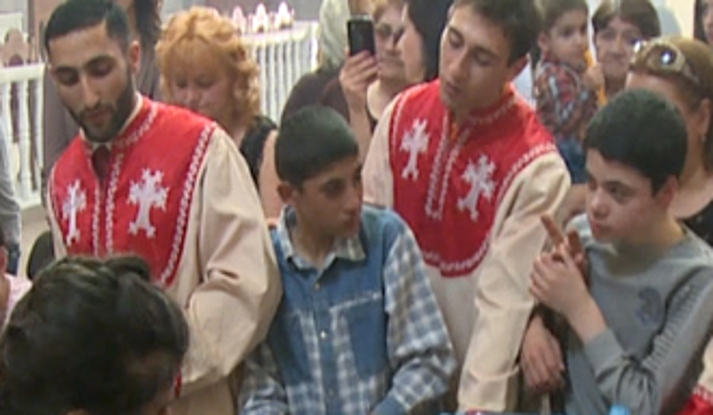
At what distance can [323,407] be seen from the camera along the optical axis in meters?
3.18

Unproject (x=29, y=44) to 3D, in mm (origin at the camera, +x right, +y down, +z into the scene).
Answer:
(-2084, -1035, 10823)

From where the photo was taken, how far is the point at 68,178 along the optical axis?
11.0 ft

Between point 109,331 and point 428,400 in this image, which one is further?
point 428,400

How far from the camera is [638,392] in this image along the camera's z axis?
2915mm

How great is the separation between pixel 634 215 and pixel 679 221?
1.17 ft

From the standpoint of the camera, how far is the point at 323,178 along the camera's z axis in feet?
10.2

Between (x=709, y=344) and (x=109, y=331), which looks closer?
(x=109, y=331)

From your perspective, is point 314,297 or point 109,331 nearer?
point 109,331

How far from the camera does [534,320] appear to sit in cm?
313

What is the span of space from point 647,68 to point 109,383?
1.92 metres

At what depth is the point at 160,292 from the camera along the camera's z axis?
1826 mm

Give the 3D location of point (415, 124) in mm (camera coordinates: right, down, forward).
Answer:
(128, -178, 3595)

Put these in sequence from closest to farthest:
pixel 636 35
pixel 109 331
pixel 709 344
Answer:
pixel 109 331, pixel 709 344, pixel 636 35

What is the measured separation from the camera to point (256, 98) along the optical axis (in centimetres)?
420

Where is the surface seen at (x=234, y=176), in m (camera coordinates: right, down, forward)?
(-0.24, -0.06, 3.25)

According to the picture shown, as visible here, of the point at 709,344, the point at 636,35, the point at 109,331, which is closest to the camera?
the point at 109,331

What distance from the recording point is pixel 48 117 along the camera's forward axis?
4.96 meters

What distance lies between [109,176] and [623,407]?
1.12 metres

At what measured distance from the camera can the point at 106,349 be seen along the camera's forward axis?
1.74m

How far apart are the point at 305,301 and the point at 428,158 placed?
50cm

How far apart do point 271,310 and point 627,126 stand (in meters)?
0.76

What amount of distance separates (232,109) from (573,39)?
3.65 ft
